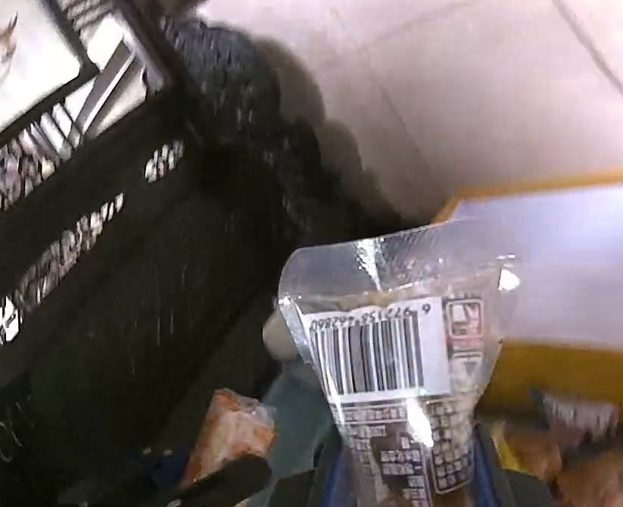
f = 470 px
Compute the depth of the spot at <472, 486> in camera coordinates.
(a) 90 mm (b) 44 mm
a
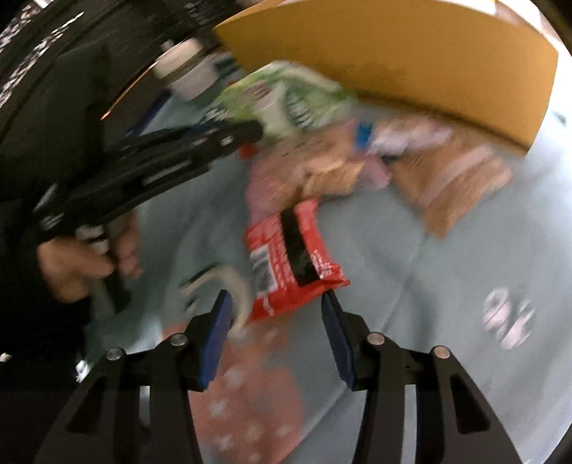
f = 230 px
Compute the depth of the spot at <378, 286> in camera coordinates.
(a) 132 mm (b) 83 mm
a
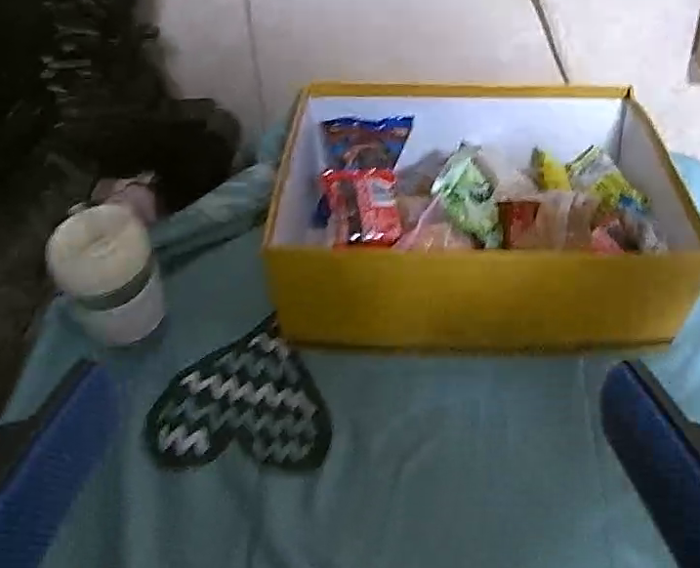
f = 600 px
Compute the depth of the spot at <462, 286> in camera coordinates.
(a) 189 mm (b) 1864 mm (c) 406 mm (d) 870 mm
c
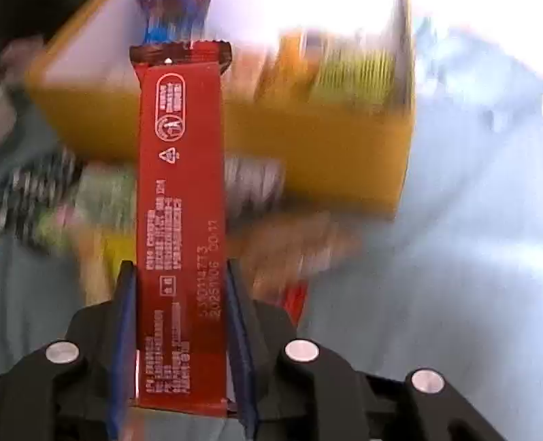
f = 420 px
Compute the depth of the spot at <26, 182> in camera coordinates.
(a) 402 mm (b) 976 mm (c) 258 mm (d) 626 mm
a
